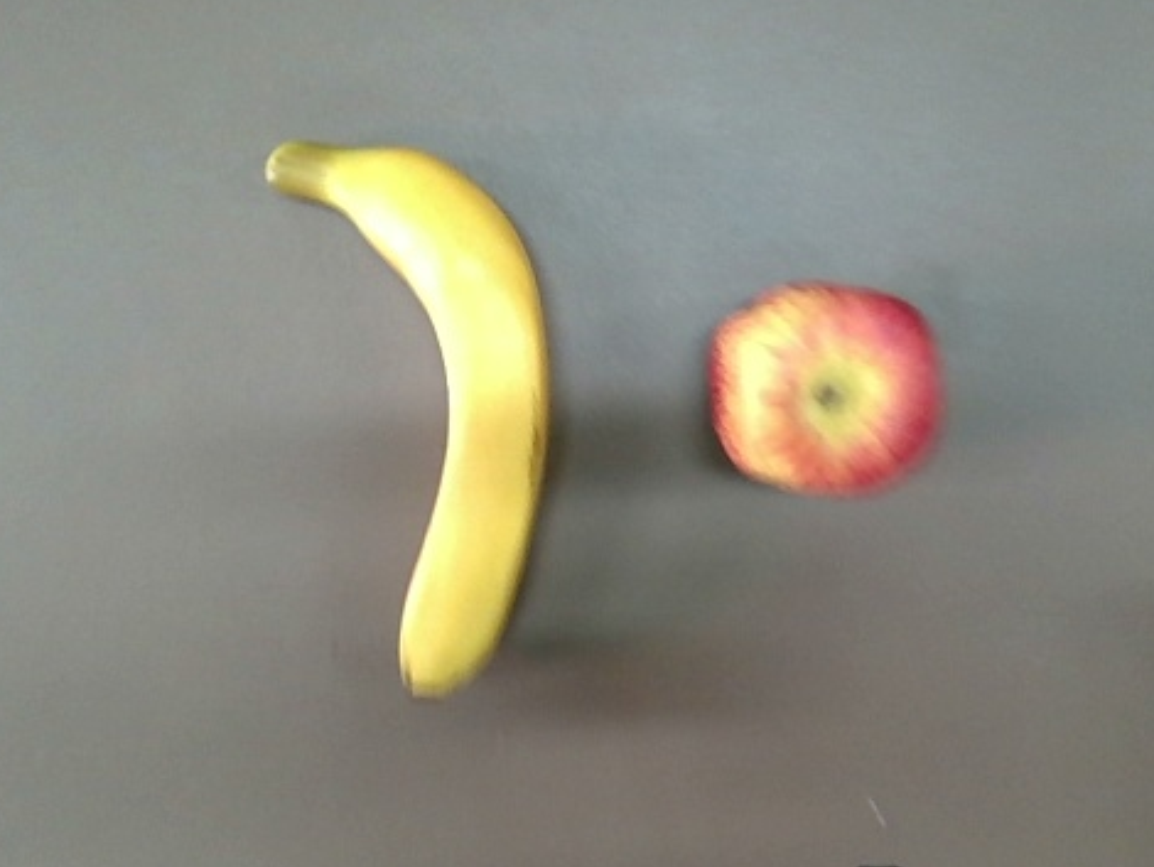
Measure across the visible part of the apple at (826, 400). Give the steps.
True span ≈ 6.2 cm
Opposite edges: (826, 283), (826, 494)
Span in pixels = 494 − 283 = 211 px
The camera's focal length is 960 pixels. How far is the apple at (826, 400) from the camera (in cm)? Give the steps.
Depth = focal length × true span / span in pixels = 960 × 6.2 / 211 = 28.2 cm
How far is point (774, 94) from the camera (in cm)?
31.6
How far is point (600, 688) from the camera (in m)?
0.365
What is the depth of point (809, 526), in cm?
35.0
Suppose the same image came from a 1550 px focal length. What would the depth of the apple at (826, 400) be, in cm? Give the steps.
Depth = focal length × true span / span in pixels = 1550 × 6.2 / 211 = 45.5 cm
